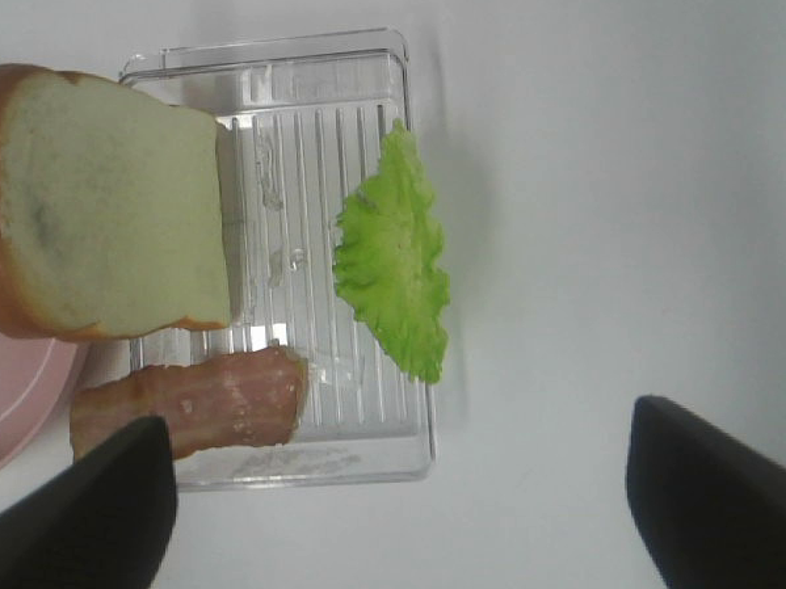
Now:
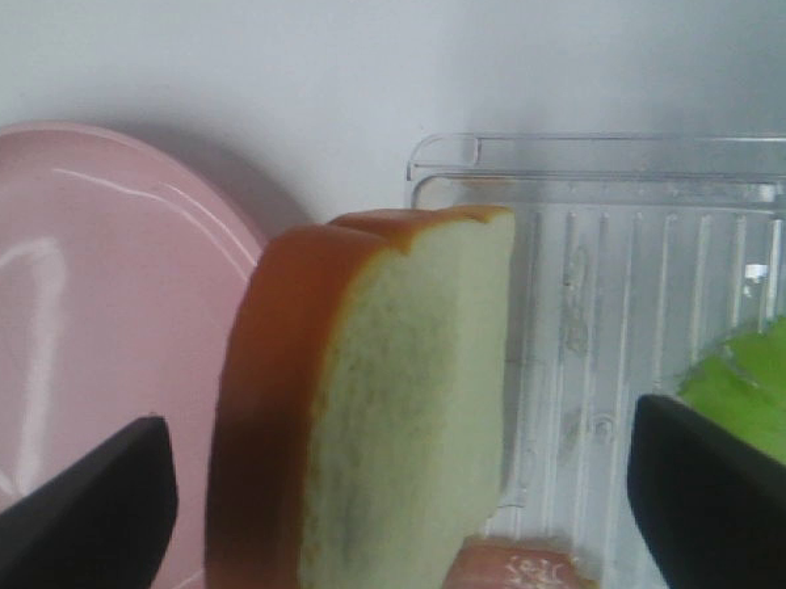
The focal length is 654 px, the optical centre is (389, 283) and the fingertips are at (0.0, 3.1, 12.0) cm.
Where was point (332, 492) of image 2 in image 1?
[24, 196]
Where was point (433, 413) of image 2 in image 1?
[122, 201]
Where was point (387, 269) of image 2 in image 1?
[56, 85]
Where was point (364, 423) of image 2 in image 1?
[48, 169]
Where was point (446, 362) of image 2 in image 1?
[133, 174]
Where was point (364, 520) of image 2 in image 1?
[56, 228]
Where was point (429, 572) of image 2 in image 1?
[134, 306]
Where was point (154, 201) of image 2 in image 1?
out of view
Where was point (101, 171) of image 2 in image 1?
out of view
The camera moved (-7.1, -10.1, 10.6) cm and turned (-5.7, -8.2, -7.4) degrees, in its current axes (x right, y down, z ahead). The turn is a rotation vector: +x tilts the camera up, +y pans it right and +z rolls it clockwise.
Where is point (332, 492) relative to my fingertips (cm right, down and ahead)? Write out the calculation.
Match in image 1: (24, 196)
Lens distortion: small
Without the rotation = (24, 196) rotated by (5.7, 8.2, 7.4) degrees = (149, 98)
Parallax in y = 98 − 492 = -394 px
Pixels from centre = 98 − 283 = -185 px
Depth = (focal length × move down − pixels from centre × move ahead) ÷ parallax = (654 × (-10.1) − (-185) × 10.6) ÷ (-394) = (-6605.4 − (-1961)) ÷ (-394) = -4644.4 ÷ (-394) = 11.8 cm
Right of the camera = (x − centre x) × depth ÷ focal length = (332 − 389) × 11.8 ÷ 654 = -1.0 cm
Down from the camera = (y − centre y) × depth ÷ focal length = (492 − 283) × 11.8 ÷ 654 = 3.8 cm
From the fingertips = (right, down, depth) − fingertips = (-1.0, 3.8, 11.8) − (0.0, 3.1, 12.0) = (-1.0, 0.7, -0.2) cm
Would closing now pinch that exact spot? yes
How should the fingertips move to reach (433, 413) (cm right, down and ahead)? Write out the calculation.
Match in image 1: (122, 201)
Lens distortion: small
Without the rotation = (122, 201) rotated by (5.7, 8.2, 7.4) degrees = (238, 112)
Parallax in y = 112 − 413 = -301 px
Pixels from centre = 112 − 283 = -171 px
Depth = (focal length × move down − pixels from centre × move ahead) ÷ parallax = (654 × (-10.1) − (-171) × 10.6) ÷ (-301) = (-6605.4 − (-1812.6)) ÷ (-301) = -4792.8 ÷ (-301) = 15.9 cm
Right of the camera = (x − centre x) × depth ÷ focal length = (433 − 389) × 15.9 ÷ 654 = 1.1 cm
Down from the camera = (y − centre y) × depth ÷ focal length = (413 − 283) × 15.9 ÷ 654 = 3.2 cm
From the fingertips = (right, down, depth) − fingertips = (1.1, 3.2, 15.9) − (0.0, 3.1, 12.0) = (1.1, 0.1, 3.9) cm
Would closing now pinch that exact spot? no
